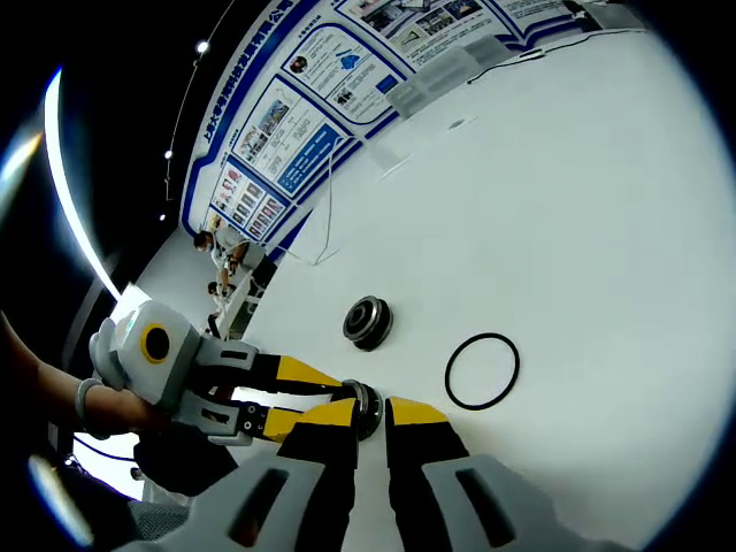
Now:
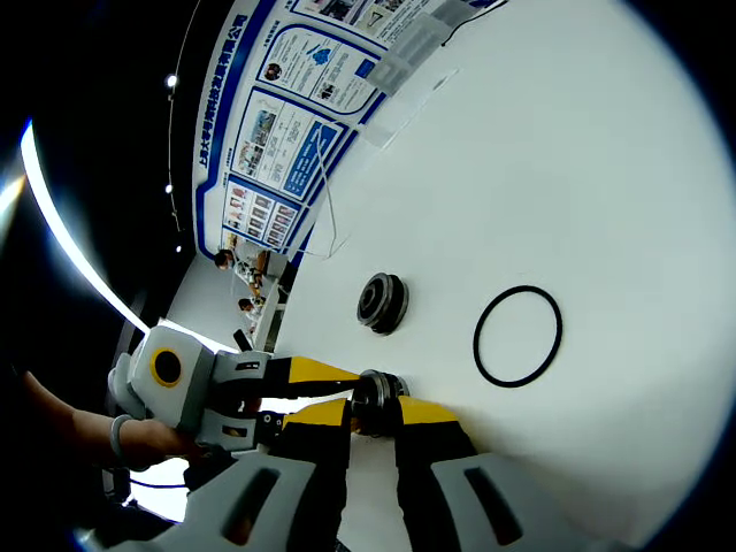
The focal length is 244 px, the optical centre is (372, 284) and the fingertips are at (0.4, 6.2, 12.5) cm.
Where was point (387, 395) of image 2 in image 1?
[365, 403]
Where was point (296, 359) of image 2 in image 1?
[284, 358]
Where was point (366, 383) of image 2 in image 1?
[346, 390]
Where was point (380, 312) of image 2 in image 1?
[366, 331]
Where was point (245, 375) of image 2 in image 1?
[230, 363]
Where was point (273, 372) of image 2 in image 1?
[259, 365]
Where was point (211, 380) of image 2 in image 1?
[193, 361]
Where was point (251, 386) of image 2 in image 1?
[233, 375]
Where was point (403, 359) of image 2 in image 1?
[380, 374]
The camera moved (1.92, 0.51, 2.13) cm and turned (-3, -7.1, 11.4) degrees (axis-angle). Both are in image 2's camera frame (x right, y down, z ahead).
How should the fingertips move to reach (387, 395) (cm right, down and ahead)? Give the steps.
In image 1: (365, 403)
Lens distortion: small
With the camera's turn undone = (365, 403) rotated by (3, 7.1, -11.4) degrees = (417, 385)
Shift in x = 417 - 387 = 30 px
Pixels from centre = 417 - 372 = 45 px
Depth = (focal length * move right - pixels from centre * move ahead) / shift = (244 * 1.92 - 45 * 2.13) / 30 = (468.48 - 95.85) / 30 = 372.63 / 30 = 12.4 cm
Right of the camera ≈ 0.8 cm
Down from the camera ≈ 6.0 cm
From the fingertips = (right, down, depth) - fingertips = (0.8, 6.0, 12.4) - (0.4, 6.2, 12.5) = (0.4, -0.2, -0.1) cm
Between the fingers? yes
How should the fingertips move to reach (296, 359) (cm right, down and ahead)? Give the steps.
In image 1: (284, 358)
Lens distortion: small
With the camera's turn undone = (284, 358) rotated by (3, 7.1, -11.4) degrees = (332, 354)
Shift in x = 332 - 296 = 36 px
Pixels from centre = 332 - 372 = -40 px
Depth = (focal length * move right - pixels from centre * move ahead) / shift = (244 * 1.92 - (-40) * 2.13) / 36 = (468.48 - (-85.2)) / 36 = 553.68 / 36 = 15.4 cm
Right of the camera ≈ -5.2 cm
Down from the camera ≈ 5.0 cm
From the fingertips = (right, down, depth) - fingertips = (-5.2, 5.0, 15.4) - (0.4, 6.2, 12.5) = (-5.6, -1.2, 2.9) cm
Between the fingers? no
